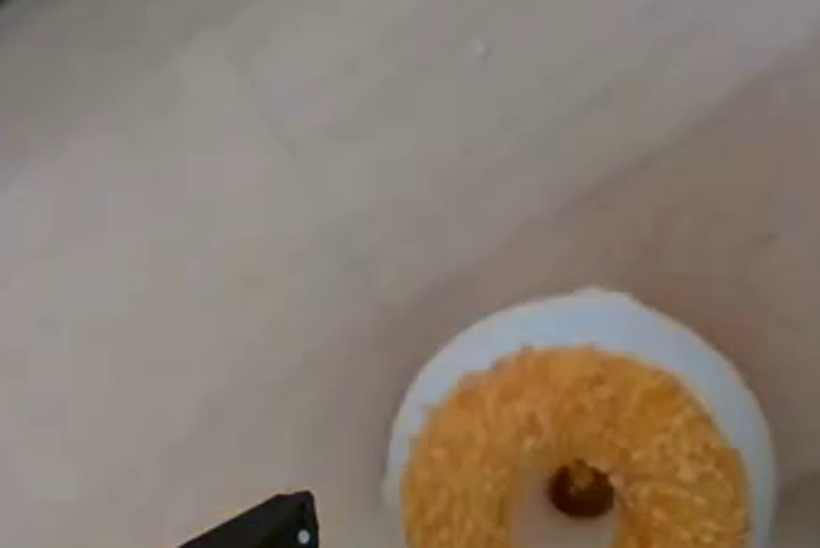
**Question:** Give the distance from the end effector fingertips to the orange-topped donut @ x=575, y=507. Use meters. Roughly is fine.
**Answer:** 0.02

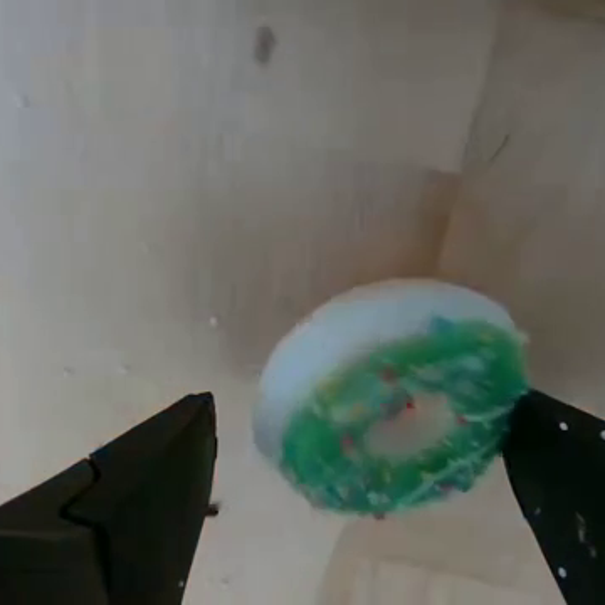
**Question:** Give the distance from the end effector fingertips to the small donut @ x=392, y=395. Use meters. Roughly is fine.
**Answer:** 0.02

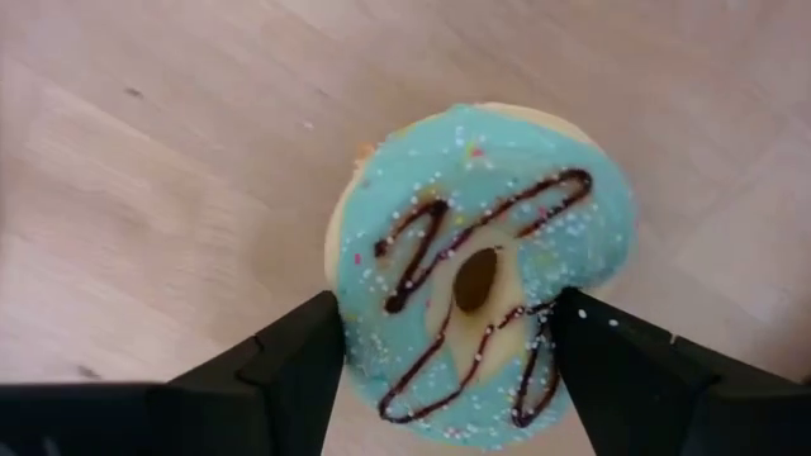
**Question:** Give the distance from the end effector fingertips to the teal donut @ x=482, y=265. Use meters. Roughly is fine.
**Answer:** 0.02

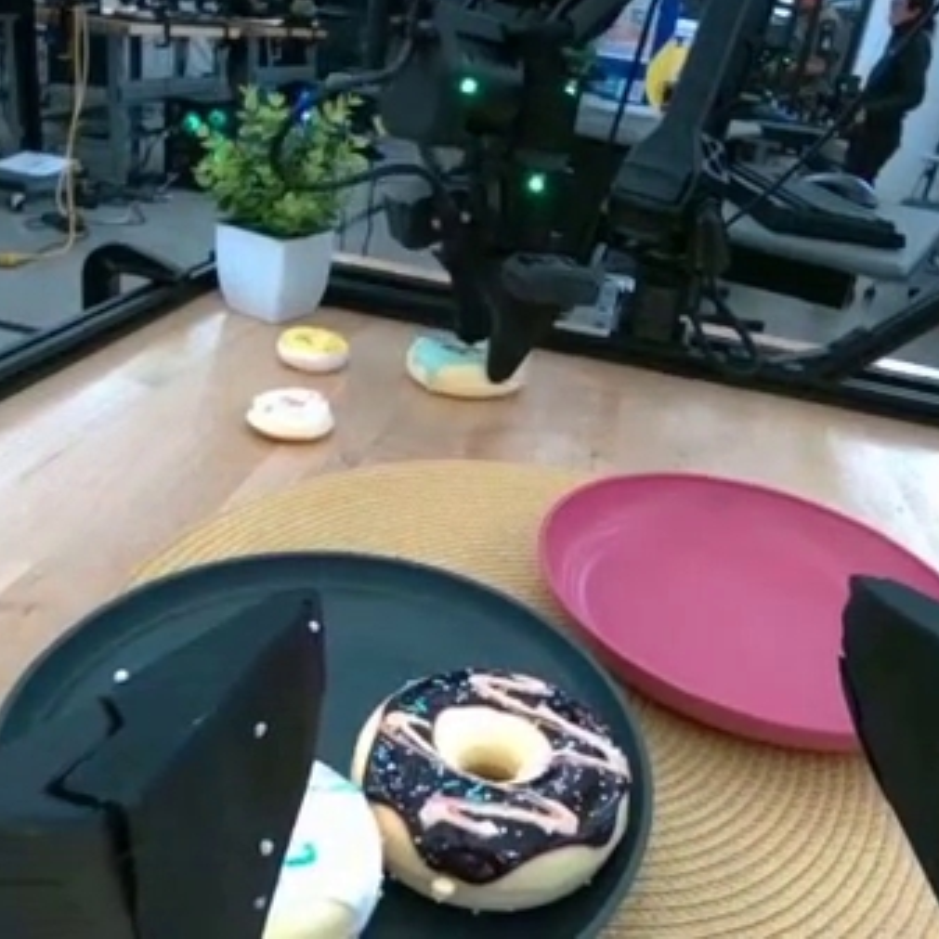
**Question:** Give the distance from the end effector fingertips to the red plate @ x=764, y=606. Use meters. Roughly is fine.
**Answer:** 0.33

